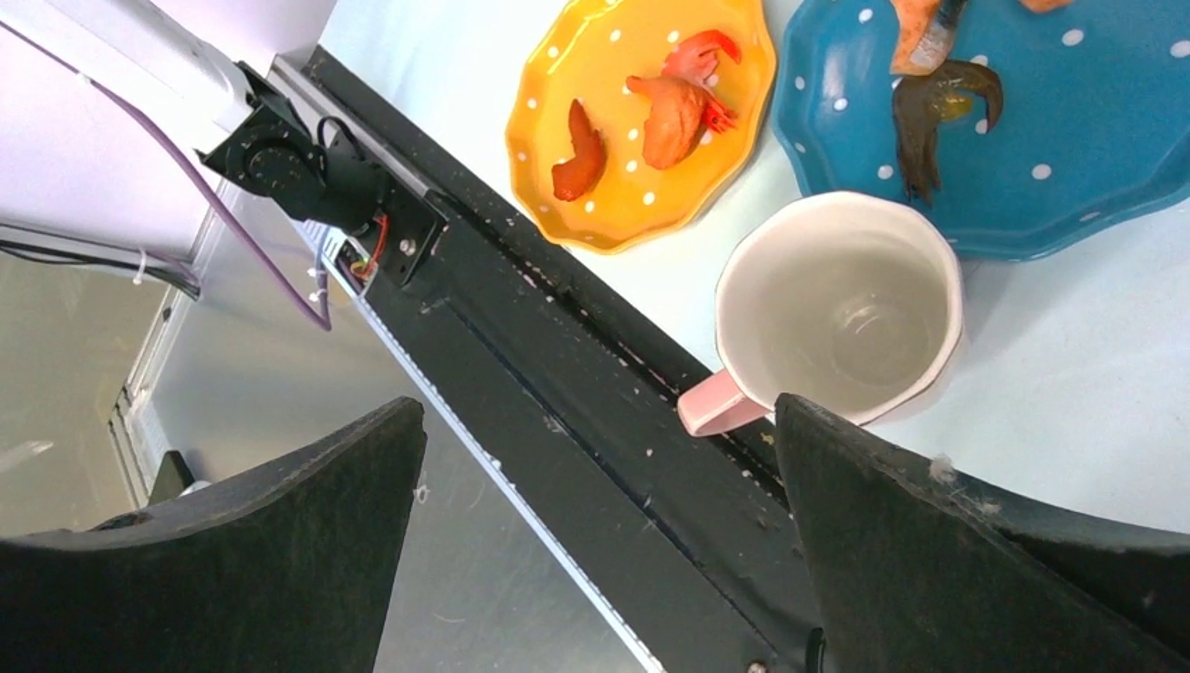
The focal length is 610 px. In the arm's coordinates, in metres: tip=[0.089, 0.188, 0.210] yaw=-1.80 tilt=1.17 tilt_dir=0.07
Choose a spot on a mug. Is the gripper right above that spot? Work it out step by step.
Mug: at (841, 281)
Going straight down, the gripper lands at: (821, 431)
Gap right in the picture ≈ 0.025 m
Gap up in the picture ≈ 0.065 m
Picture right, in the arm's axes = (cos(yaw), sin(yaw)) = (cos(-1.80), sin(-1.80)) = (-0.227, -0.974)
Picture up, in the arm's axes = (-sin(yaw), cos(yaw)) = (0.974, -0.227)
Move = gap right · picture right + gap up · picture up = 0.025 · (-0.227, -0.974) + 0.065 · (0.974, -0.227) = (0.058, -0.039) m
New position = tip + move = (0.089, 0.188) + (0.058, -0.039) = (0.147, 0.149) m
Length of the move = √(0.058² + (-0.039)²) = 0.070 m
Lined up (within 0.02 m)? 0.070 ≥ 0.02, so no
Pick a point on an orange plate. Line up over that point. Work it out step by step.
Orange plate: at (613, 38)
Going straight down, the gripper lands at: (821, 431)
Gap right in the picture ≈ -0.116 m
Gap up in the picture ≈ 0.269 m
Picture right, in the arm's axes = (cos(yaw), sin(yaw)) = (cos(-1.80), sin(-1.80)) = (-0.227, -0.974)
Picture up, in the arm's axes = (-sin(yaw), cos(yaw)) = (0.974, -0.227)
Move = gap right · picture right + gap up · picture up = -0.116 · (-0.227, -0.974) + 0.269 · (0.974, -0.227) = (0.288, 0.052) m
New position = tip + move = (0.089, 0.188) + (0.288, 0.052) = (0.377, 0.240) m
Length of the move = √(0.288² + 0.052²) = 0.293 m
Lined up before moving (within 0.02 m)? 0.293 ≥ 0.02, so no
